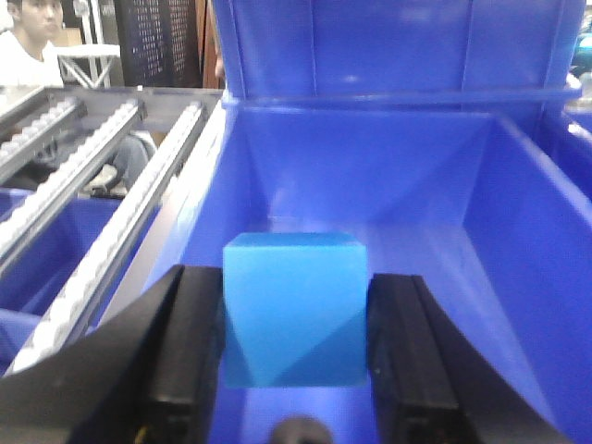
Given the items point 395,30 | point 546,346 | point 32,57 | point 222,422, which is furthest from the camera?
point 32,57

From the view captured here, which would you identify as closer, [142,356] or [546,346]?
[142,356]

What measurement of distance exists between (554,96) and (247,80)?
38.8 centimetres

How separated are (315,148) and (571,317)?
1.114 ft

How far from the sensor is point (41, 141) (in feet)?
3.14

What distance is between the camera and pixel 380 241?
61.7 centimetres

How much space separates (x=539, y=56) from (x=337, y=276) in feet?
1.89

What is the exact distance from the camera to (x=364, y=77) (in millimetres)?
594

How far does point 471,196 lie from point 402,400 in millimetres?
593

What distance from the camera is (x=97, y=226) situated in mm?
1094

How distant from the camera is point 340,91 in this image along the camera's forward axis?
0.61 metres

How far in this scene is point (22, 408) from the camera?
6.0 centimetres

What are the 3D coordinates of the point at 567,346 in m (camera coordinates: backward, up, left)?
(-0.392, -0.124, -0.243)

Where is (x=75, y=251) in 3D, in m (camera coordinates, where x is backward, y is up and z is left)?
(-1.133, -0.124, 0.507)

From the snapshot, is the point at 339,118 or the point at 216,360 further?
the point at 339,118

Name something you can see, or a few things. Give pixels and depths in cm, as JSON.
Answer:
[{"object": "person", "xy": [33, 42], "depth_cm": 175.1}, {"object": "blue block", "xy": [294, 310], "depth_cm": 11.0}, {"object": "large blue bin", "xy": [518, 232], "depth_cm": 48.8}]

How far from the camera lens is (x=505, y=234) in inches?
20.37

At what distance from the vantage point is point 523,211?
481mm
